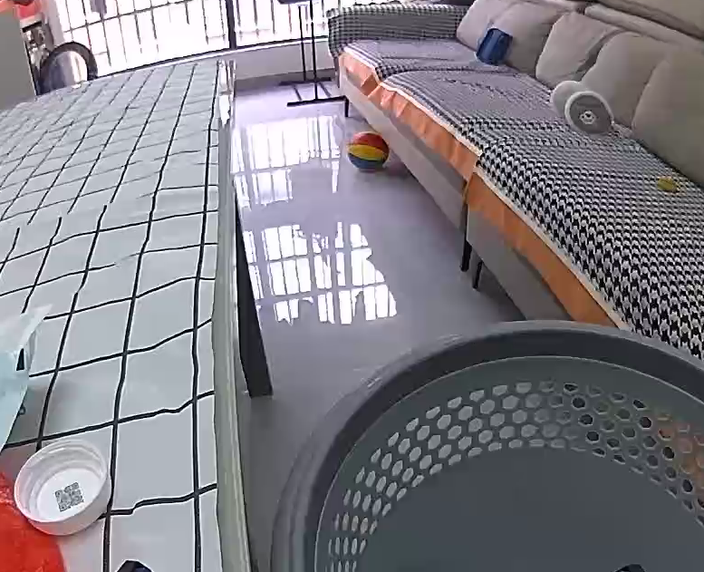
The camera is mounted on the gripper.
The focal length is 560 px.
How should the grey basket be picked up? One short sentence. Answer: Grip it firmly by the rim and keep it level while lifting.
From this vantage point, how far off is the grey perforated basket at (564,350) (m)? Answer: 0.30 m
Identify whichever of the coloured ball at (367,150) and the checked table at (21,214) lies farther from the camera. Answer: the coloured ball
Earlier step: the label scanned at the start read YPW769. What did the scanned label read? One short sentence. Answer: The scanned label read YPW769.
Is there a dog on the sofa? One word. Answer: No
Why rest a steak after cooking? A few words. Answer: To keep its juices in
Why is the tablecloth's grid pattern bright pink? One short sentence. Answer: The tablecloth's grid lines are black on white, not pink.
